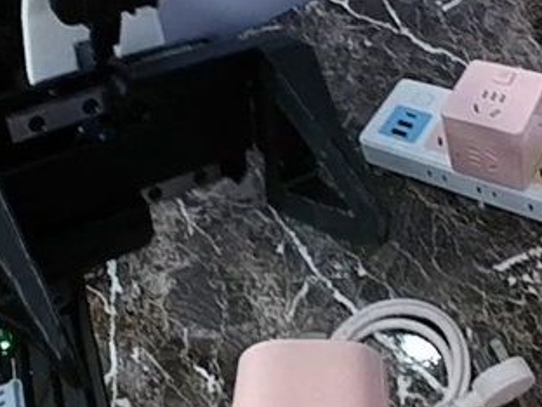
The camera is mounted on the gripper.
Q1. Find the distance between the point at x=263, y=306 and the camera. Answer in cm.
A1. 44.1

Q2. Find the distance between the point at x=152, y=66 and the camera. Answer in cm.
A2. 19.4

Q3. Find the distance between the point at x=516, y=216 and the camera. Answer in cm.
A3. 41.1

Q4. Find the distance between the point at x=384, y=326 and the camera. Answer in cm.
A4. 39.3

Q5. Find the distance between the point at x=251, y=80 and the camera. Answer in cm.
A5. 21.1

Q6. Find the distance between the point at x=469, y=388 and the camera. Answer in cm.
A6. 34.7

